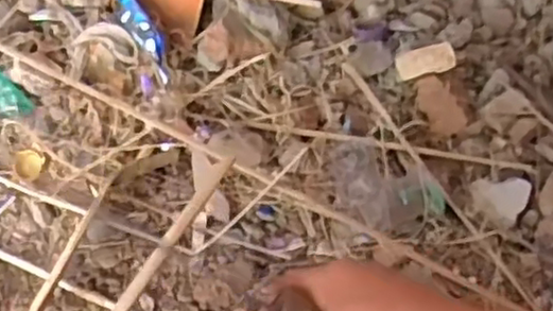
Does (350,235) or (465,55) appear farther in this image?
(465,55)

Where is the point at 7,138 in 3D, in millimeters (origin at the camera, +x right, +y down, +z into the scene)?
(-354, -22, 966)

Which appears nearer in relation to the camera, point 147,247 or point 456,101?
point 147,247

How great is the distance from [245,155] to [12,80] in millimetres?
347

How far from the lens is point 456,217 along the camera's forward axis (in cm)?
96.2

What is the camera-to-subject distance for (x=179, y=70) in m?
1.043

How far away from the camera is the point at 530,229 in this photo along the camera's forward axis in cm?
97.0

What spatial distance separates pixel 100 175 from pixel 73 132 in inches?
3.14

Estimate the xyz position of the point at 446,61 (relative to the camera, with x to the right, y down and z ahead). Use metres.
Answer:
(0.228, -0.127, 1.033)

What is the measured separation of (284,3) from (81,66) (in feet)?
1.023

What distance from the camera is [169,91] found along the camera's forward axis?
100.9 centimetres

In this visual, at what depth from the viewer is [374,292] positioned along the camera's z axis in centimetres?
37.8

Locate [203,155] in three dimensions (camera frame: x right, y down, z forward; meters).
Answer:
(-0.097, 0.000, 0.980)

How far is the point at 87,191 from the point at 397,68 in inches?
17.93

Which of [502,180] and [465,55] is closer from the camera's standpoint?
[502,180]

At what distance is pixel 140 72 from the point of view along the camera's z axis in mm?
1045

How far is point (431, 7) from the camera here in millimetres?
1191

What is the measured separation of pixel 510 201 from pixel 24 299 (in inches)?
24.10

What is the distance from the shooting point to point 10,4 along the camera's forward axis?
3.590 feet

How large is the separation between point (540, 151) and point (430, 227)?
190 millimetres

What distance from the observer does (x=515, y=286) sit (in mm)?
921
